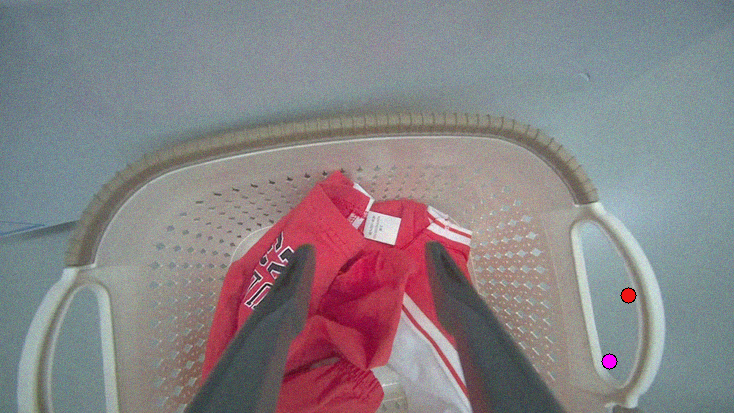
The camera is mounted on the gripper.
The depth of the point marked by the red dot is 13.2 inches.
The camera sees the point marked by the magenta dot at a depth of 12.9 inches.
